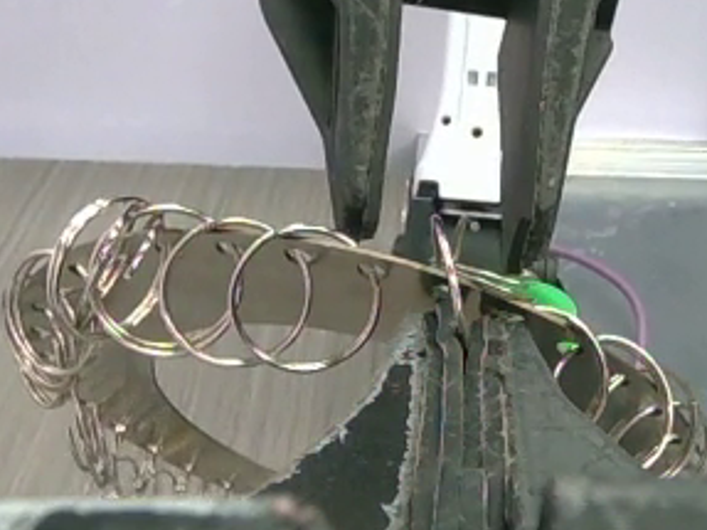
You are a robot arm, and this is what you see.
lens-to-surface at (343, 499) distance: 7.7 centimetres
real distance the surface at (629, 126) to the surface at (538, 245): 70.9 centimetres
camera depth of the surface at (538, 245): 15.1 centimetres
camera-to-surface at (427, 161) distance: 50.8 centimetres
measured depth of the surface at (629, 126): 81.8 centimetres
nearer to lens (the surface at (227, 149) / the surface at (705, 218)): the surface at (705, 218)
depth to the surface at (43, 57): 82.3 centimetres
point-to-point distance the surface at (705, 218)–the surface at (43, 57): 55.3 centimetres
